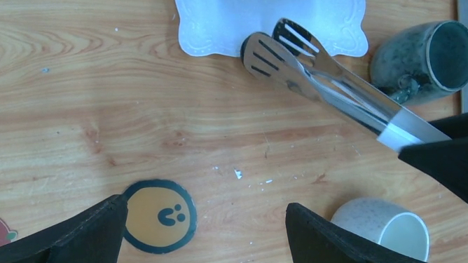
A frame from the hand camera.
How much more must the gripper move forward for its fingers to be level with the grey mug at (423, 63) (inches)? Something like 8.9 in.
What lateral correction lines the TCP up with the grey mug at (423, 63) (inches)? Close to 9.3 in to the right.
